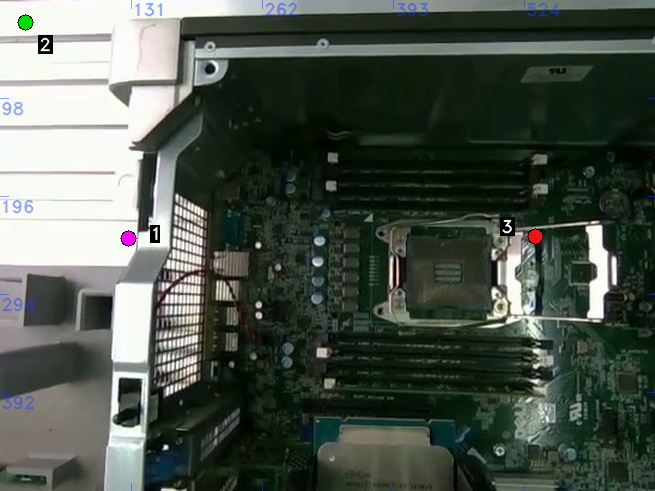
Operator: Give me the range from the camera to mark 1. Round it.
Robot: Roughly 37 cm.
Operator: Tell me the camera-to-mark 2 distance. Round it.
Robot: I'd estimate 40 cm.
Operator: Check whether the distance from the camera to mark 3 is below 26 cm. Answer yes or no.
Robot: no
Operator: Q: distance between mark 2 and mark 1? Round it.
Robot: About 21 cm apart.
